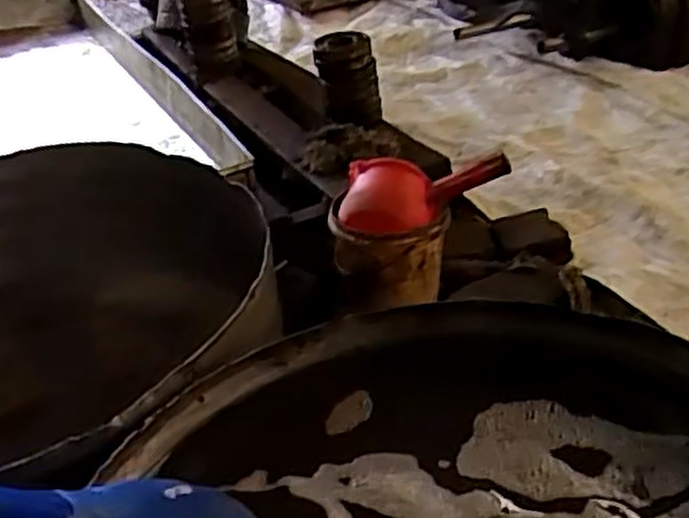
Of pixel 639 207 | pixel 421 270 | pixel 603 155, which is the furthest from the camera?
pixel 603 155

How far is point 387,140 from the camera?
151.6 cm

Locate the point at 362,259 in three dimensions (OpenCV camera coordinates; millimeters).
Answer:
(26, 1, 1138)

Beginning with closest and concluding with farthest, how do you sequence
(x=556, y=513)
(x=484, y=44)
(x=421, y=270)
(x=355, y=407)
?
(x=556, y=513)
(x=355, y=407)
(x=421, y=270)
(x=484, y=44)

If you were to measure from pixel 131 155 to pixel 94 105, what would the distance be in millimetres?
1071

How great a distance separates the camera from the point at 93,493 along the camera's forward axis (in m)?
0.406

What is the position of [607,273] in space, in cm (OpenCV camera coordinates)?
(43.2, 2.4, 130.3)

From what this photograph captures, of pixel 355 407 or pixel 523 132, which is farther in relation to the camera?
pixel 523 132

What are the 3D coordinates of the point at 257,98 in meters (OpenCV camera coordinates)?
(-0.198, -0.365, 1.815)

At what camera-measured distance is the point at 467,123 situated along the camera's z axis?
1.858 m

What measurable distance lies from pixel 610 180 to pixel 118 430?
1176 mm

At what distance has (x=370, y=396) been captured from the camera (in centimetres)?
66.7

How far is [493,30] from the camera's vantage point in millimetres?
2100

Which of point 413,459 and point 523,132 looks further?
point 523,132

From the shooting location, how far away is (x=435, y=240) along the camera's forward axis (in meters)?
1.114

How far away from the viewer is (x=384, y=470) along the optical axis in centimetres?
60.1

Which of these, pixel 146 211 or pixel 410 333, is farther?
pixel 146 211

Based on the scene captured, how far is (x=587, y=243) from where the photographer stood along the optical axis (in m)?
1.409

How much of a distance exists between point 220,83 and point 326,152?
572 mm

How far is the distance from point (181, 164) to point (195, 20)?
0.950m

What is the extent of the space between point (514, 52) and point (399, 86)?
12.51 inches

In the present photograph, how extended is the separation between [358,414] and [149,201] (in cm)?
52.6

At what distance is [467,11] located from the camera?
2.346 meters
